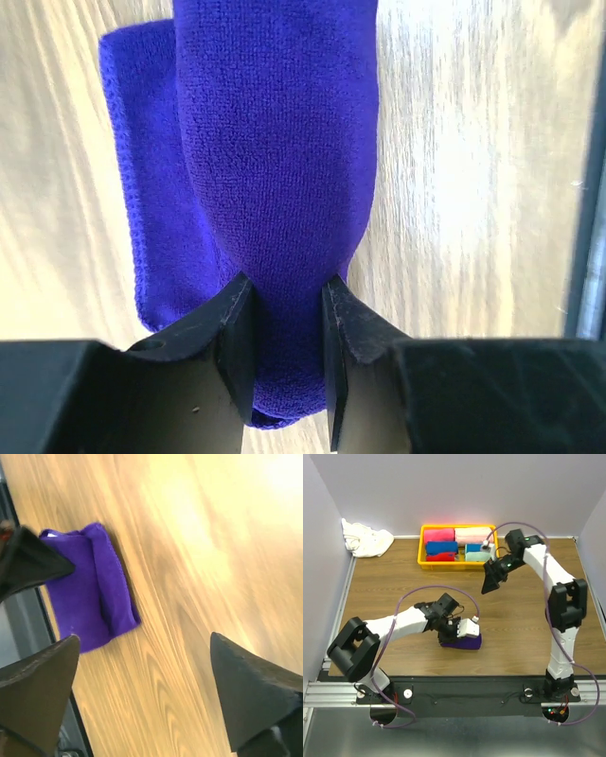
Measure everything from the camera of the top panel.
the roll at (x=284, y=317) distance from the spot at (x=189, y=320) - 0.035 m
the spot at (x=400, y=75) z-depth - 0.150 m
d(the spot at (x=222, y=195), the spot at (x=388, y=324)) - 0.060 m
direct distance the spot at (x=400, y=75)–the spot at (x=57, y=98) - 0.148 m
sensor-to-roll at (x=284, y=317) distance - 0.117 m
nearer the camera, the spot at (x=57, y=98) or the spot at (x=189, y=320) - the spot at (x=189, y=320)
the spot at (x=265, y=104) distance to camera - 0.105 m
